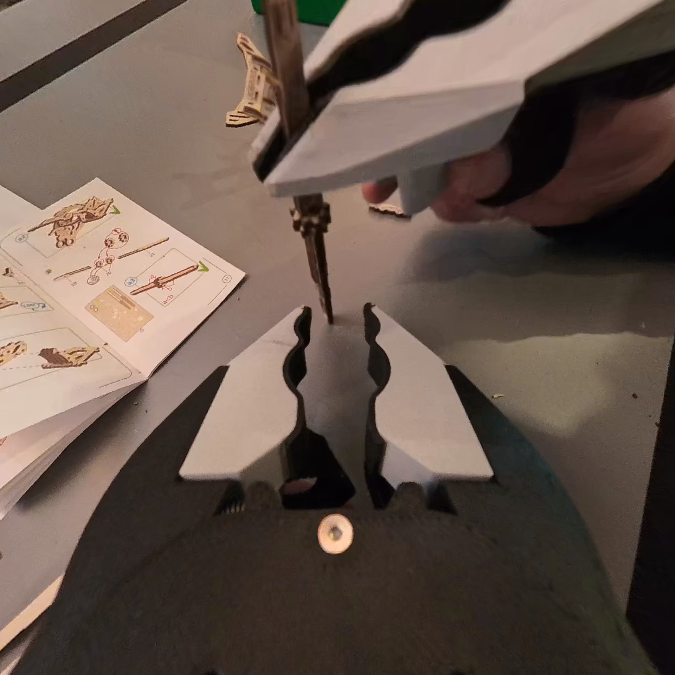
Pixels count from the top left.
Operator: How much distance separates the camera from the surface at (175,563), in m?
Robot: ~0.046 m.
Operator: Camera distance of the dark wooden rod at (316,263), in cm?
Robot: ~11.4 cm.
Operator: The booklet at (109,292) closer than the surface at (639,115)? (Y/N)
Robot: N.
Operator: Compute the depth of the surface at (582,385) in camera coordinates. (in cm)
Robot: ~16.2 cm.
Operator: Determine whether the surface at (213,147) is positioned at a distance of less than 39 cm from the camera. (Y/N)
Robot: Y.
